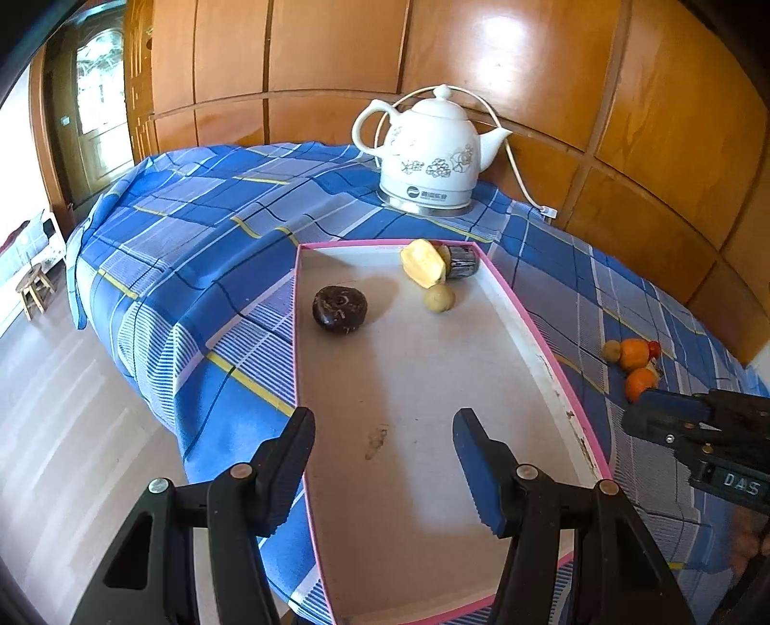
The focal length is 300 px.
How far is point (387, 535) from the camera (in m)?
0.141
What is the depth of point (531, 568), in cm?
4.0
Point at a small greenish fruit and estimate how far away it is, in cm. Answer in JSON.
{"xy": [439, 298], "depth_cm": 24.8}
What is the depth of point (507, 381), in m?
0.220
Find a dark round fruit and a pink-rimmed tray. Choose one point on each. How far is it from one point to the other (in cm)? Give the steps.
Dark round fruit: pixel (339, 307), depth ≈ 22.1 cm
Pink-rimmed tray: pixel (524, 319), depth ≈ 23.4 cm
Gap in the image plane ≈ 15.5 cm
Depth gap = 23.4 - 22.1 = 1.3 cm
Total distance = √(gap in the image plane² + depth gap²) = √(15.5² + 1.3²) = 15.6 cm
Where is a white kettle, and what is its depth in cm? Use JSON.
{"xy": [433, 154], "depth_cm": 33.6}
